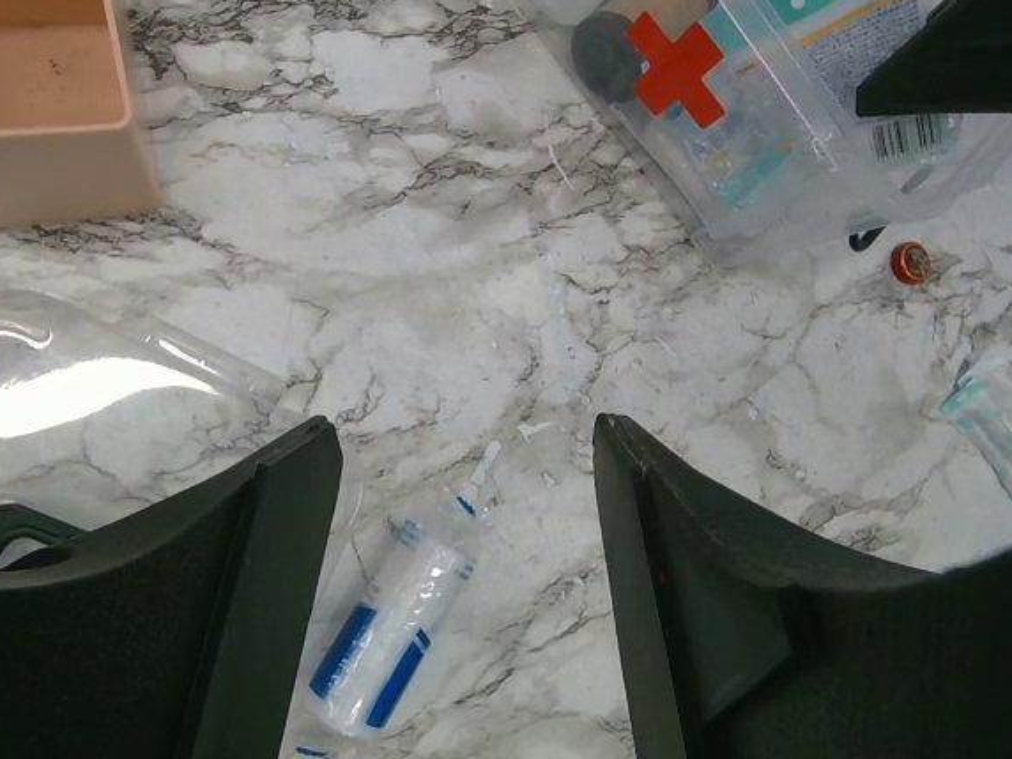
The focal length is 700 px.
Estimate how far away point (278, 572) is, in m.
0.106
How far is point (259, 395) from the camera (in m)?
0.292
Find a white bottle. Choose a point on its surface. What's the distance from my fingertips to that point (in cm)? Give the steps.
Where the fingertips would meet: pixel (464, 430), depth ≈ 14.9 cm
White bottle: pixel (360, 680), depth ≈ 26.5 cm
Ahead = object depth - fingertip depth = 26.5 - 14.9 = 11.6 cm
Right of the fingertips ≈ -4.6 cm
Down from the fingertips ≈ 11.1 cm
Total distance = √(ahead² + right² + down²) = √(11.6² + (-4.6)² + 11.1²) = 16.7 cm
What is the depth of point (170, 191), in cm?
28.9
